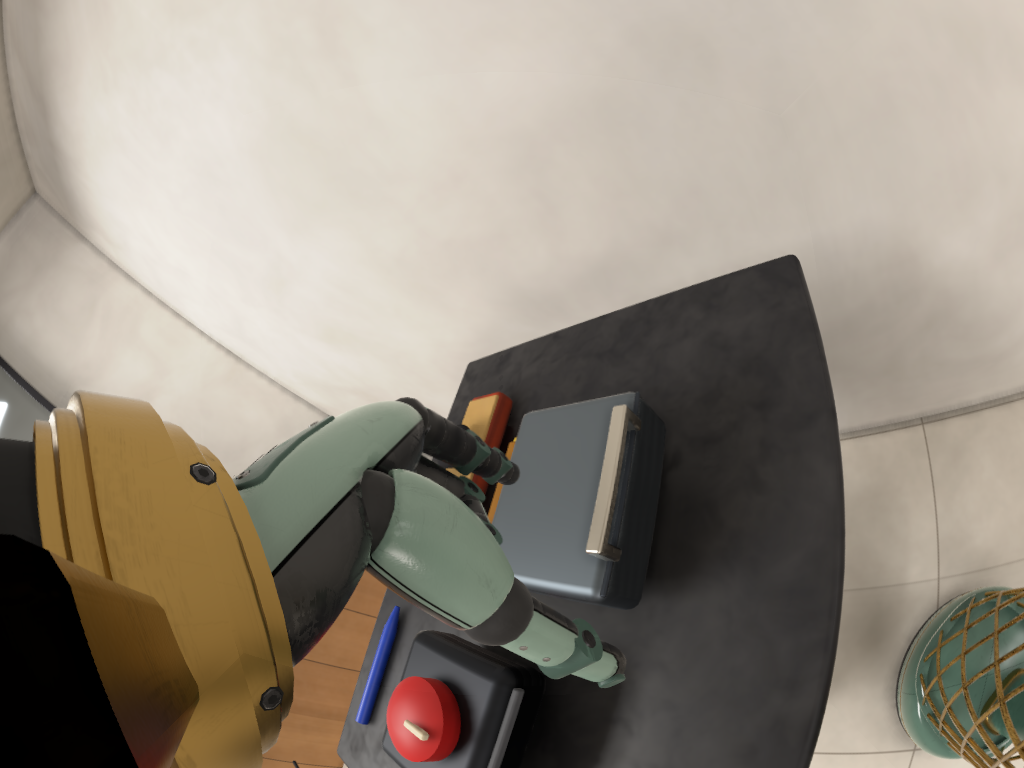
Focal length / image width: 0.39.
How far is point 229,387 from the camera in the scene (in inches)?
63.97

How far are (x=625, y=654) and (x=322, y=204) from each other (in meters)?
0.912

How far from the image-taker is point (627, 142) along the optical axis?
48.9 cm

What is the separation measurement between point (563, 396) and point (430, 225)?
501 millimetres

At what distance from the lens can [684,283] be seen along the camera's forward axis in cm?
68.4

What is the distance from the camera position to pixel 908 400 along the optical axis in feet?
2.254

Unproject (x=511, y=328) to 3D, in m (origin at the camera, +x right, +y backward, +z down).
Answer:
(-0.001, -0.952, -0.134)

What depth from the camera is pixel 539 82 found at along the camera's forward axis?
0.442 meters

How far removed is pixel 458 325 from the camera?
39.29 inches

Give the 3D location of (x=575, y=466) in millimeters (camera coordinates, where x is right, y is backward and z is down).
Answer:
(42, -254, 54)

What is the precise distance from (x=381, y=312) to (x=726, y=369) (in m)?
0.933

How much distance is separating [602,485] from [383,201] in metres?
0.711

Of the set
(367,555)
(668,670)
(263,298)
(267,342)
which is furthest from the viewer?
(267,342)

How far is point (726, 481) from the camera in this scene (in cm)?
24.4

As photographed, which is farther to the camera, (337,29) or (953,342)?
(953,342)

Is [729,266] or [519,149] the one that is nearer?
[519,149]

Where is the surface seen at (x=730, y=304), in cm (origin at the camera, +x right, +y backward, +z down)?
(19.8, -31.9, -7.2)

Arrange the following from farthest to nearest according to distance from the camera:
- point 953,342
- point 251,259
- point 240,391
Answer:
1. point 240,391
2. point 251,259
3. point 953,342

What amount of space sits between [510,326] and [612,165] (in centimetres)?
48.6

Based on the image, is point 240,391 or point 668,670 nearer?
point 668,670

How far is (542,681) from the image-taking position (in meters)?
0.219

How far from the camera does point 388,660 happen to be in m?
0.365

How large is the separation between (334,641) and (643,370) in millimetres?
2145
